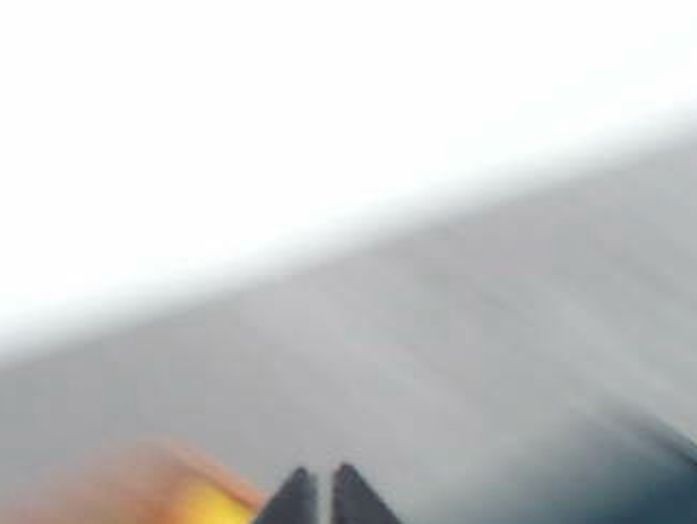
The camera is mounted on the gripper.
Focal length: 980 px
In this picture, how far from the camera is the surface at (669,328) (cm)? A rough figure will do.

78 cm

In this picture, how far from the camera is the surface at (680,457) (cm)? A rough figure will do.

65 cm

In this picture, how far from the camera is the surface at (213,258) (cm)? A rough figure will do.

81 cm

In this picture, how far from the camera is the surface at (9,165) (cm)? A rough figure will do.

68 cm

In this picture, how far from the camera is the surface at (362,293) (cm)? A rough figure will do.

83 cm

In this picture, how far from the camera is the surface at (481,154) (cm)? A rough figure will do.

92 cm

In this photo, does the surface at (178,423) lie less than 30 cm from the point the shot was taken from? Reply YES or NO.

NO

